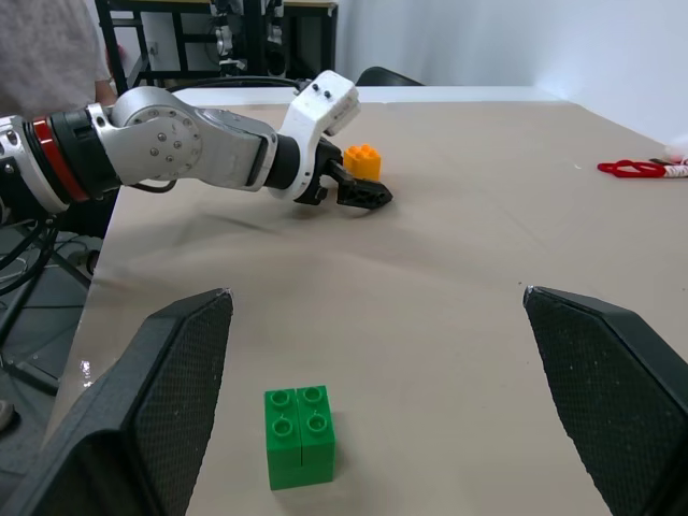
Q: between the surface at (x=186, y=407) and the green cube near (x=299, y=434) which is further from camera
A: The green cube near (x=299, y=434).
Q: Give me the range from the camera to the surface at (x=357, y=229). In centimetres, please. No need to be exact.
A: 40 cm.
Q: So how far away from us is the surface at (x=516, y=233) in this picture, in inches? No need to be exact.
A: 16 in.
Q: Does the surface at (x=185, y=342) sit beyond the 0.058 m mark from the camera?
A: Yes.
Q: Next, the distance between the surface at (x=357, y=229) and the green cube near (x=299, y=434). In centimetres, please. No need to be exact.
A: 24 cm.
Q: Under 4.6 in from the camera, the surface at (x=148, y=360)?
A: Yes.
